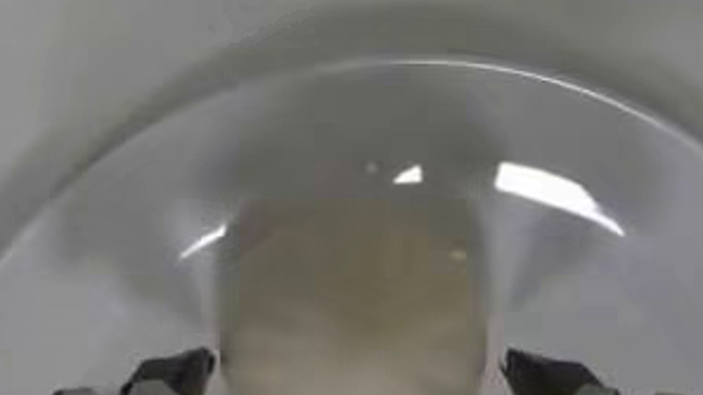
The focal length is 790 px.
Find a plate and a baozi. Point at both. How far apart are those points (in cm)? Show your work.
Plate: at (694, 289), depth ≈ 24.7 cm
Baozi: at (351, 315), depth ≈ 24.3 cm
Offset in the image plane ≈ 10.9 cm
Depth offset = 24.7 − 24.3 = 0.4 cm
Straight-line distance = √(offset in the image plane² + depth offset²) = √(10.9² + 0.4²) = 10.9 cm
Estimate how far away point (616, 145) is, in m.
0.241
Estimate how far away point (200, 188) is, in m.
0.236
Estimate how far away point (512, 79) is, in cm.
23.5
